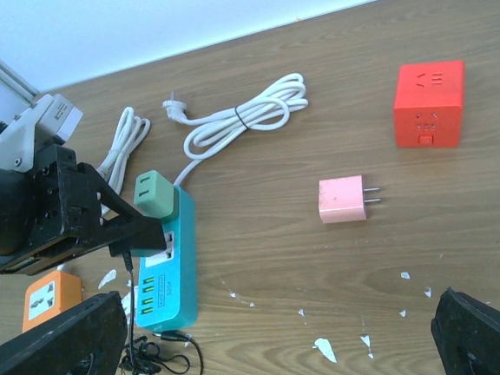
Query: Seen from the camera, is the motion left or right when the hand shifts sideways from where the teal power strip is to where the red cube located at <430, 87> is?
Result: Right.
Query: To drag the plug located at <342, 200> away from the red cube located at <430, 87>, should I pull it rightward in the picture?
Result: No.
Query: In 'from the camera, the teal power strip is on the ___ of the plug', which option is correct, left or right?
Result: Left.
